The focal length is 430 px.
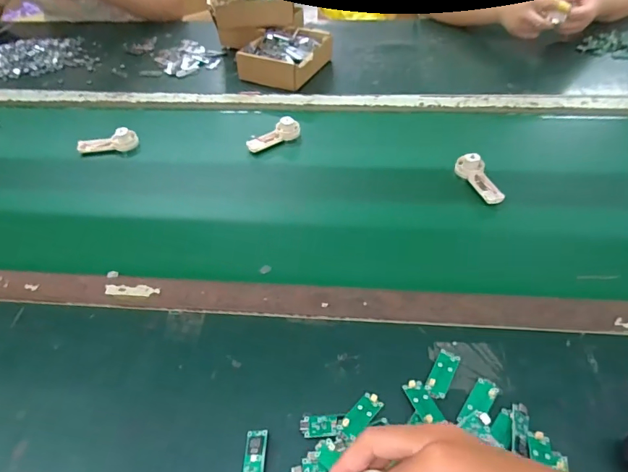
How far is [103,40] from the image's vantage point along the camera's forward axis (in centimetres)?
100.0

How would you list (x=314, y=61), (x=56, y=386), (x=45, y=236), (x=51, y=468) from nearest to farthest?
(x=51, y=468), (x=56, y=386), (x=45, y=236), (x=314, y=61)

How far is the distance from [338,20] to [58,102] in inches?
27.37

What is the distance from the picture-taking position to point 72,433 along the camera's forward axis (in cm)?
38.4

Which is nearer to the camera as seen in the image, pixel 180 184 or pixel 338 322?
pixel 338 322

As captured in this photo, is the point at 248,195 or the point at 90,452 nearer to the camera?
the point at 90,452

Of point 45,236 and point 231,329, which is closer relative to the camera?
point 231,329

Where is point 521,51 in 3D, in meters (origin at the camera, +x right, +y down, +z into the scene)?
(0.446, -0.398, 0.922)

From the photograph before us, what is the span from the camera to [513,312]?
0.455 metres

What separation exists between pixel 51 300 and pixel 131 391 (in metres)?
0.169

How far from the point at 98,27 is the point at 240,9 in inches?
17.23

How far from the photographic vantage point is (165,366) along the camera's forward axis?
42.8 cm

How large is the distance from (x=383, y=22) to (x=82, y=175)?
816 mm

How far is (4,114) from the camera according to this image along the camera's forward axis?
78.1cm

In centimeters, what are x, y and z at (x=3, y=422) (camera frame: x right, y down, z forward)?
(-28.2, 16.9, 38.9)

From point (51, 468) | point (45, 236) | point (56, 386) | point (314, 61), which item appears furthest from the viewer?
point (314, 61)

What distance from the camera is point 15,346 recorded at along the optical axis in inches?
17.47

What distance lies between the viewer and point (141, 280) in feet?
1.621

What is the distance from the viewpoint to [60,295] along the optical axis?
0.494m

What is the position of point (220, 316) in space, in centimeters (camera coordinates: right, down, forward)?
(-10.1, 8.7, 46.3)

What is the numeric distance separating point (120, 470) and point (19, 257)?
0.427 meters

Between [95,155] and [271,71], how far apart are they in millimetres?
340

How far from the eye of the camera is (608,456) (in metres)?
0.354
